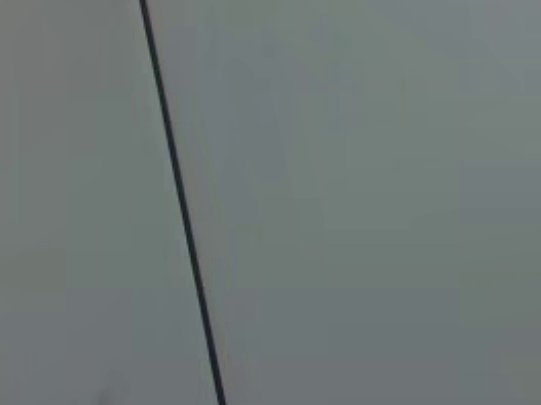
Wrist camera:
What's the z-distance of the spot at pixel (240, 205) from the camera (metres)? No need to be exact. 0.55 metres from the camera.
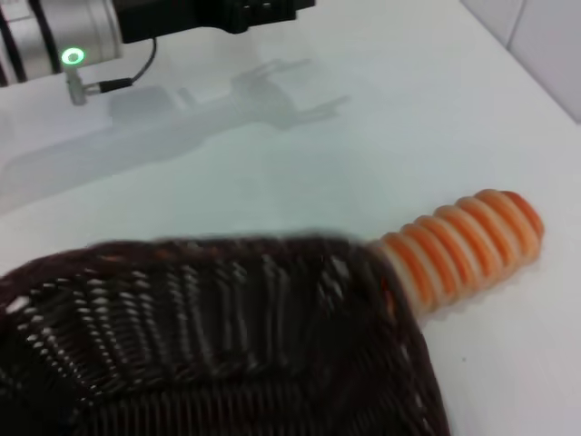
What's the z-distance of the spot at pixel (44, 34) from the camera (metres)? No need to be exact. 0.33 metres from the camera.
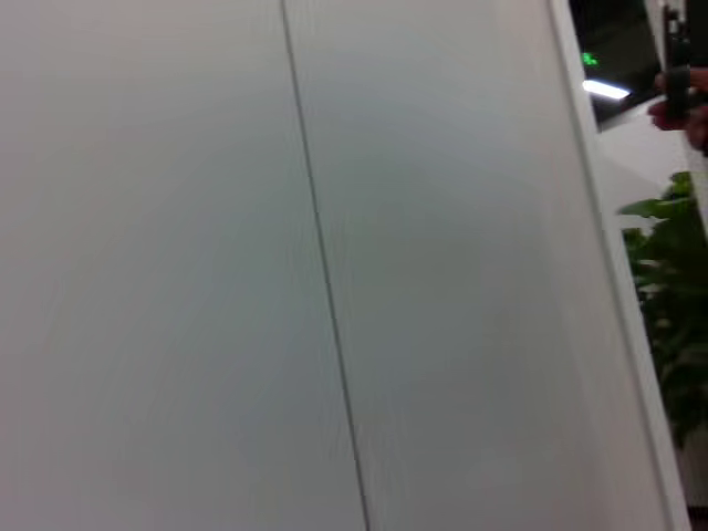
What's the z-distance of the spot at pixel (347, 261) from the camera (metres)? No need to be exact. 0.62 metres from the camera.
